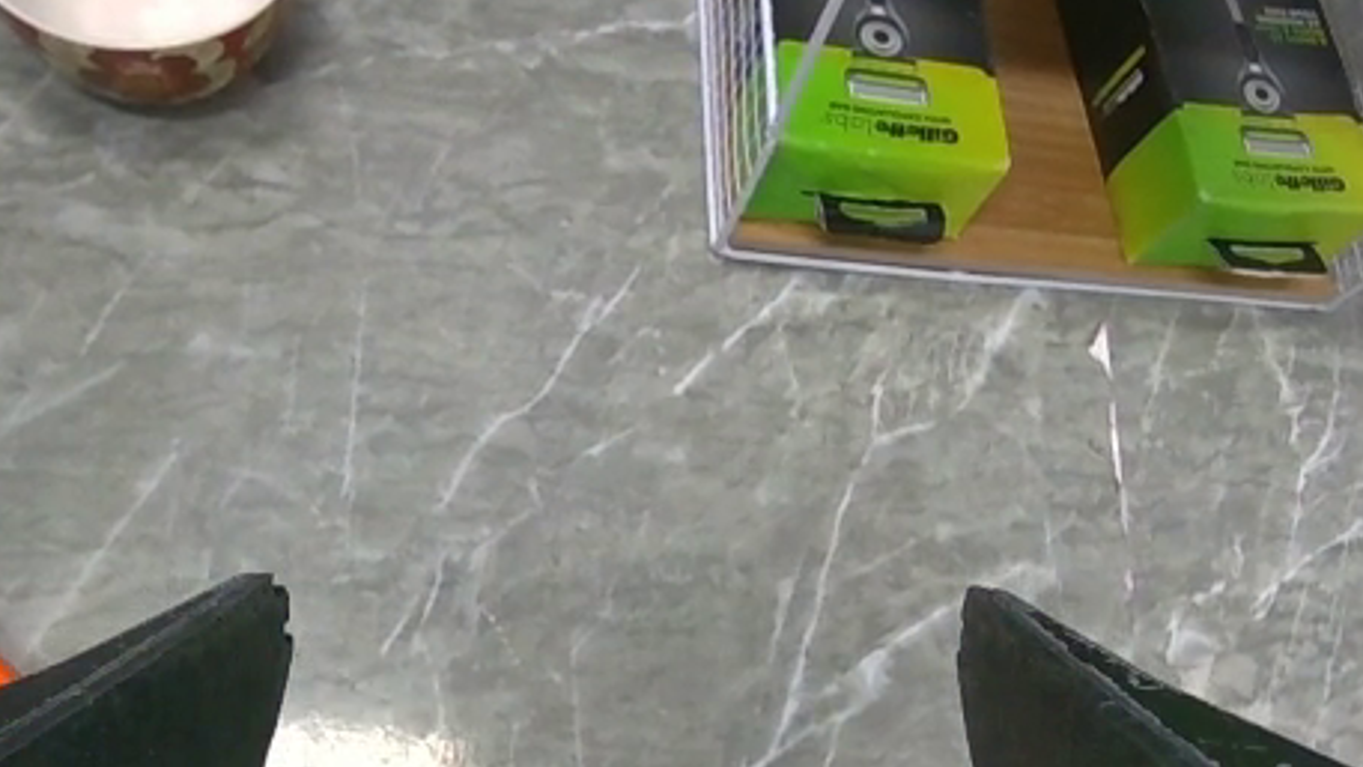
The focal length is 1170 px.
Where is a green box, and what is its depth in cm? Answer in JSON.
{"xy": [1239, 150], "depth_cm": 48.6}
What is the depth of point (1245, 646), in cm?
47.7
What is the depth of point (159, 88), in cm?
42.4
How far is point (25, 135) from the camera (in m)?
0.442
